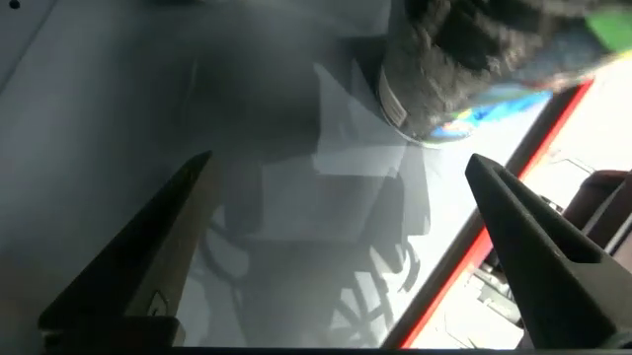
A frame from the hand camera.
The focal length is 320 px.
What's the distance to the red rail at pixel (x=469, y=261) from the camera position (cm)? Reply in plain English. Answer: The red rail at pixel (x=469, y=261) sits about 17.2 cm away.
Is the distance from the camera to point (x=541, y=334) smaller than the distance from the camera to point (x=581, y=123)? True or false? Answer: true
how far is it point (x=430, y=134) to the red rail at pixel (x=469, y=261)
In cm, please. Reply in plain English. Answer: Somewhere around 7.4 cm.
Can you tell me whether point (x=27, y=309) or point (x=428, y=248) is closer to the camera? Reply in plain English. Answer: I'd say point (x=428, y=248).
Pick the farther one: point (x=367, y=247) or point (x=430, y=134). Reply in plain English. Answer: Point (x=367, y=247) lies farther out.
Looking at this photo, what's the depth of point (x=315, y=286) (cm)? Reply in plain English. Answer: That's 18.0 cm.
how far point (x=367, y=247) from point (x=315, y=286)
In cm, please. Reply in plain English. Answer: Somewhere around 3.6 cm.
